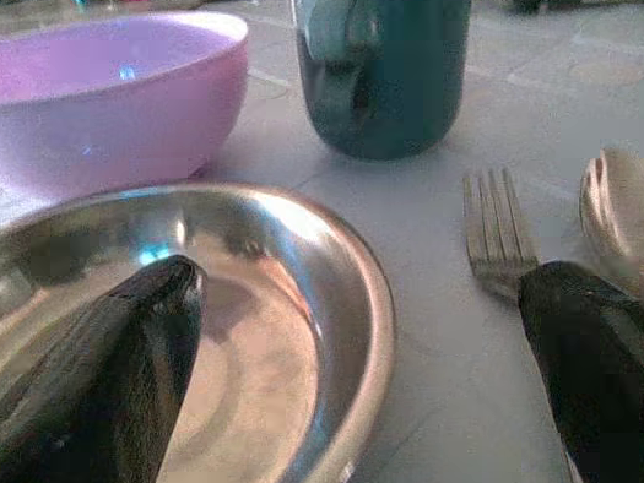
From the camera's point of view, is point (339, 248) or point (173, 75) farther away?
Point (173, 75).
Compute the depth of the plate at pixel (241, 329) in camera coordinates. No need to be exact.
0.15 m.
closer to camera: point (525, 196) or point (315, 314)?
Point (315, 314).
